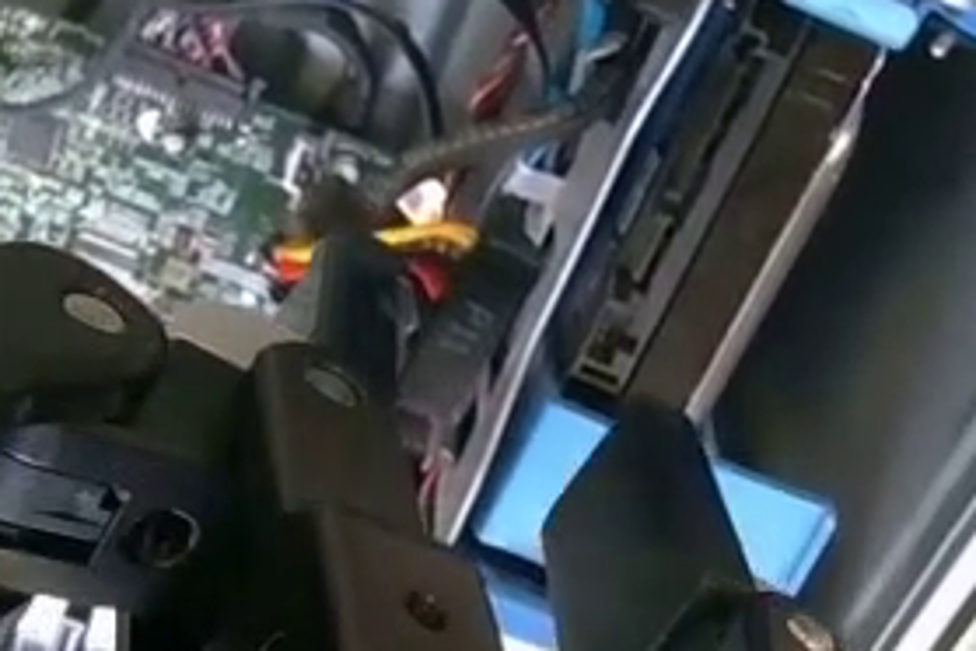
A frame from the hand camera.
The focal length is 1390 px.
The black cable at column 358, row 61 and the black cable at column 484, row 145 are 118 mm apart.
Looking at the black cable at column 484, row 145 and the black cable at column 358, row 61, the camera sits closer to the black cable at column 484, row 145.
